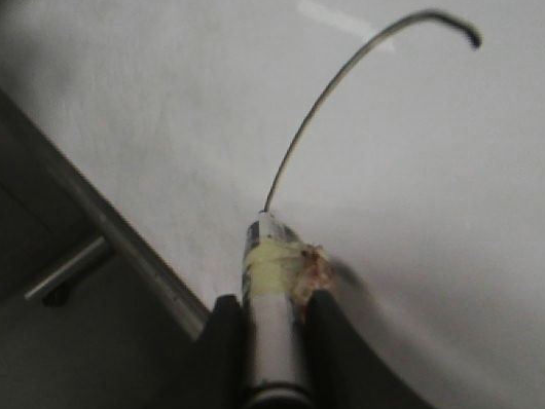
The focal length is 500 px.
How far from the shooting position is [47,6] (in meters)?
0.32

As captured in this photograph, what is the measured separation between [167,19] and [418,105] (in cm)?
13.8

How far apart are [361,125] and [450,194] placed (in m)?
0.04

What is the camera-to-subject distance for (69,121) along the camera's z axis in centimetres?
31.9

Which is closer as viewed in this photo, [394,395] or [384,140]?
[394,395]

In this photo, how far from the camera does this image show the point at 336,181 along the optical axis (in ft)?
0.62

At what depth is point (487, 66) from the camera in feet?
0.48

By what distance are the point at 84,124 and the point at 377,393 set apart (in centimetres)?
27.6

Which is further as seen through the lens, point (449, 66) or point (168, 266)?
point (168, 266)

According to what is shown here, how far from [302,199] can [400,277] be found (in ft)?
0.16

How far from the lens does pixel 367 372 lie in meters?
0.08

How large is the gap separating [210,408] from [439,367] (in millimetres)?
120

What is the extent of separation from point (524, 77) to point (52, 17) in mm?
285

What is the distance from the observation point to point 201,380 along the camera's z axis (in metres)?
0.08

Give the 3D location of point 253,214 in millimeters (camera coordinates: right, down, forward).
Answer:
(-8, 4, 220)

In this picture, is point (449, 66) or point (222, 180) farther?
point (222, 180)

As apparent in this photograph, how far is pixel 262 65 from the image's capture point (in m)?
0.21

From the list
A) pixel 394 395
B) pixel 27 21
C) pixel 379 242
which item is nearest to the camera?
pixel 394 395

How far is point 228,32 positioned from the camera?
21.6 centimetres

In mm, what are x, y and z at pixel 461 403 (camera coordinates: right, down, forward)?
(61, 65, 165)

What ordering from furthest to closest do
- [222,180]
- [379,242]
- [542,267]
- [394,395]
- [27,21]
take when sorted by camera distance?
1. [27,21]
2. [222,180]
3. [379,242]
4. [542,267]
5. [394,395]

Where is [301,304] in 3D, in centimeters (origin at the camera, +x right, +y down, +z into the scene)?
(0.7, 2.2, 11.3)

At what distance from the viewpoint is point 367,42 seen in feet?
0.57
